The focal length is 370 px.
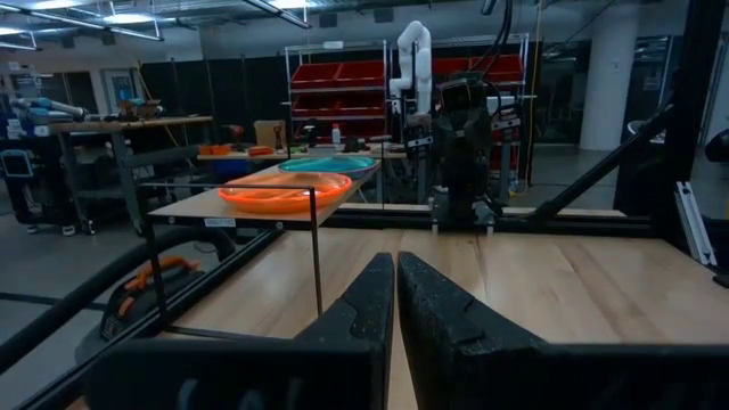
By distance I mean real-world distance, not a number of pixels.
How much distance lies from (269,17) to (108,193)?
2890 millimetres

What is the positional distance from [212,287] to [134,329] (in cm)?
13.0

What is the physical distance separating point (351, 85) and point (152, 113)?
7.211ft

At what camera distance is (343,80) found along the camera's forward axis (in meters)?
4.217

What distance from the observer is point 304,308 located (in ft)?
1.591

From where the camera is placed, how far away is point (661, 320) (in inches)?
16.99

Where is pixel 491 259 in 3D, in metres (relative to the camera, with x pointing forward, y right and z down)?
(0.611, 0.206, 0.083)

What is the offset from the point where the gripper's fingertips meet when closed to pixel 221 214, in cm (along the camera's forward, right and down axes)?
(28.0, -16.4, -1.3)

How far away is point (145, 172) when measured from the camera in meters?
3.830

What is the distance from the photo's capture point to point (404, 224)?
77.5cm

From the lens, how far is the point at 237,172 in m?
3.353

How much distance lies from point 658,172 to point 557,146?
4.793 m

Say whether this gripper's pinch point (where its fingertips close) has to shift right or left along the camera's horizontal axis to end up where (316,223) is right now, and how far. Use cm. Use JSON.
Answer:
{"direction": "left", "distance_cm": 6.1}

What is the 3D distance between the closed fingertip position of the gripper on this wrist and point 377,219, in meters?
0.677

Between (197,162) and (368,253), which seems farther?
(197,162)

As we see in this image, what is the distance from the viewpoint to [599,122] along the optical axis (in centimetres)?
475.6

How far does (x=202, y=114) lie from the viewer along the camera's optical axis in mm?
4459

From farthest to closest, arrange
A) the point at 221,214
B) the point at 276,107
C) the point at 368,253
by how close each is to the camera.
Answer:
the point at 276,107
the point at 368,253
the point at 221,214

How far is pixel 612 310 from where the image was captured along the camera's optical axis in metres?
0.455

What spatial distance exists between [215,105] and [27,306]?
2.893 meters

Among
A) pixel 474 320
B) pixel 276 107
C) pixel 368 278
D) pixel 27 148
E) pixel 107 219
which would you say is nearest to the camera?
pixel 474 320

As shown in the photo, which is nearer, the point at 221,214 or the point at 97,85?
the point at 221,214

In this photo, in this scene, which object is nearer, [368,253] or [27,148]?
[368,253]

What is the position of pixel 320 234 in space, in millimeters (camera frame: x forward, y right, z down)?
(760, -95, 52)

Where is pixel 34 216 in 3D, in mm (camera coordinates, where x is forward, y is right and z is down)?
(3511, -3197, 78)

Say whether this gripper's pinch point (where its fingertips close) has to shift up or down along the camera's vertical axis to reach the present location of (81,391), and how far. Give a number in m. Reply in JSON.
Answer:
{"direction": "down", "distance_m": 0.153}

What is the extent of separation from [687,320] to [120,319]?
131.4 centimetres
